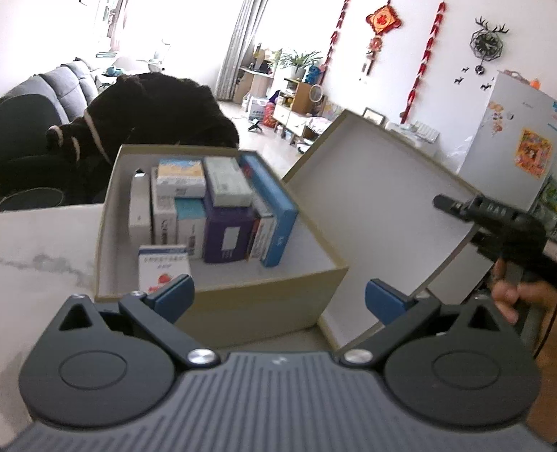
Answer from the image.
Distance of pixel (443, 134) from the lens?
[A] 351 cm
[B] 175 cm
Answer: [B]
What depth would a depth sensor at the camera report for pixel (212, 284)?
[A] 21 cm
[B] 34 cm
Answer: [B]
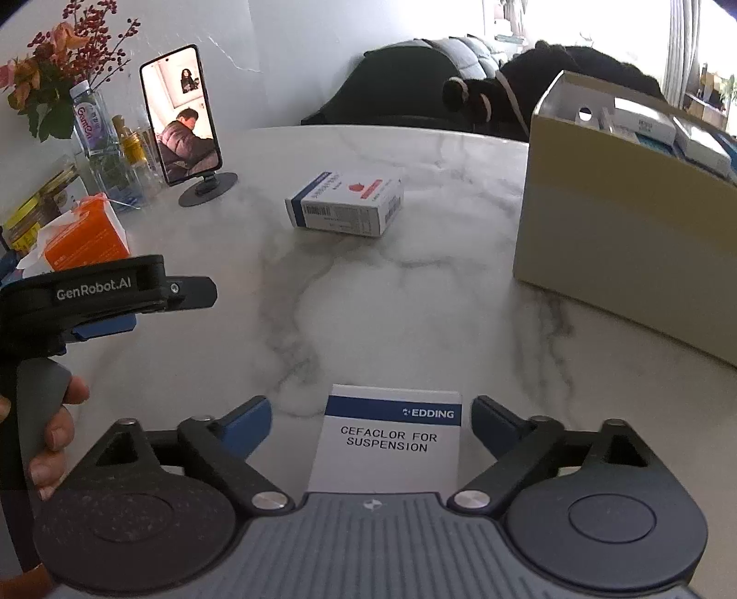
Distance of pixel (189, 358) from the lens?
[A] 11 cm
[B] 40 cm
[C] 21 cm
[D] 77 cm
Answer: [C]
What depth would a depth sensor at the camera report for pixel (159, 413)?
[A] 33 cm
[B] 114 cm
[C] 61 cm
[D] 18 cm
Answer: [D]
